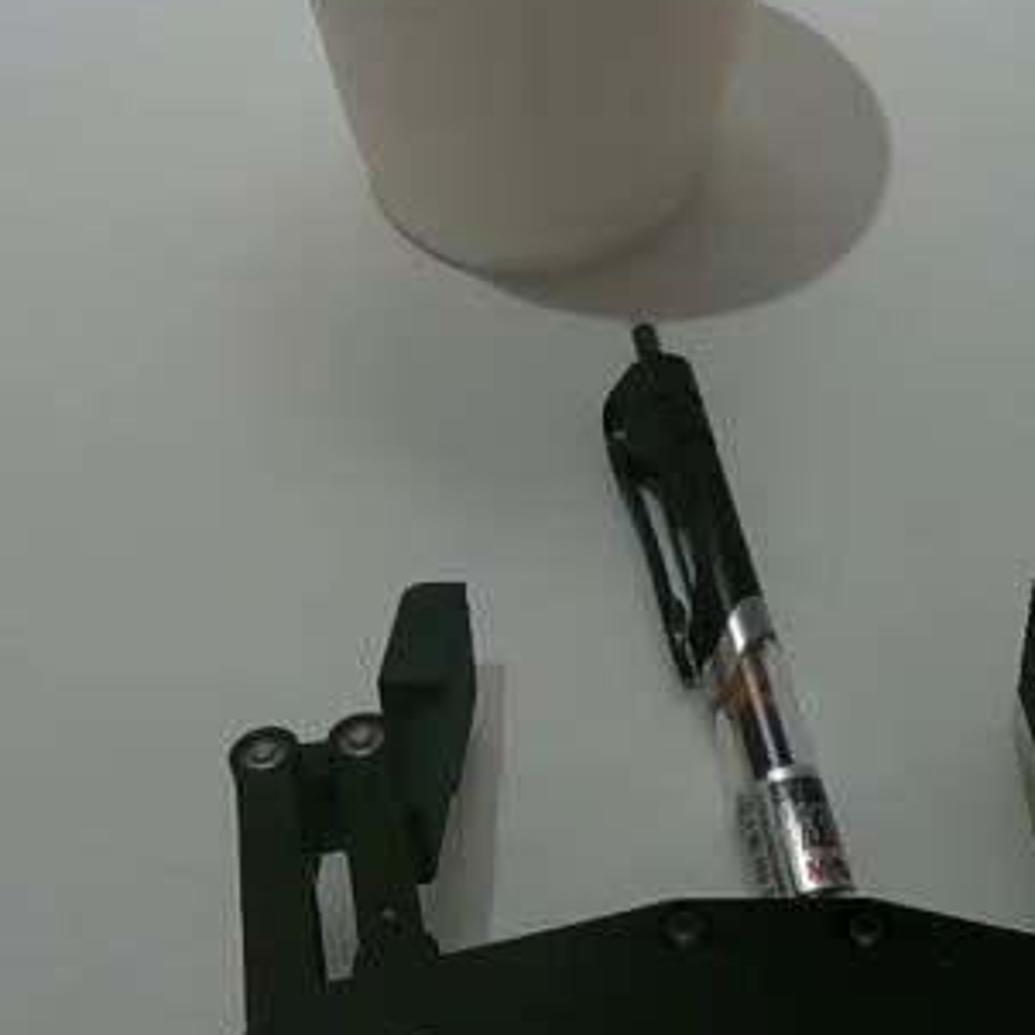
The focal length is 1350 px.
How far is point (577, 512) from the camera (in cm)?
20.5
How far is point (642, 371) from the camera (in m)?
0.211
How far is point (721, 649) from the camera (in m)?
0.183
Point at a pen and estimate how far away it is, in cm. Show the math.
Location: (663, 447)
Edge pixels: (665, 634), (763, 603)
Apparent span = √((763 - 665)² + (634 - 603)²) = 103 px
Actual span ≈ 1.5 cm
Depth = focal length · actual span / apparent span = 1350 · 1.5 / 103 = 19.7 cm
